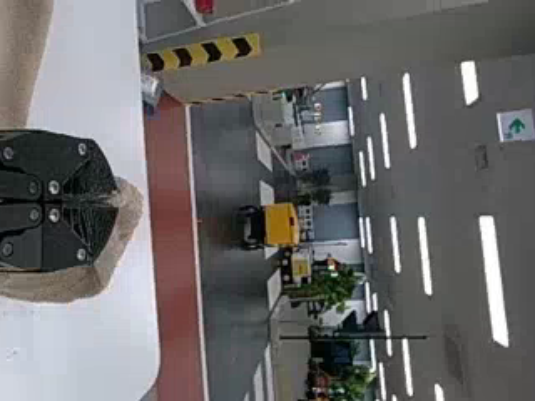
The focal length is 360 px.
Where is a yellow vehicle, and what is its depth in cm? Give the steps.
Pixel: (271, 229)
Edges: (268, 206), (270, 244)
Size in pixels = √((270 - 268)² + (244 - 206)²) = 38 px
True size ≈ 50.2 cm
Distance = focal length · true size / size in pixels = 360 · 50.2 / 38 = 475.6 cm
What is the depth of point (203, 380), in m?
2.990
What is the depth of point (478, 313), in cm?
395.3
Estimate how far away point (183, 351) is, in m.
2.679
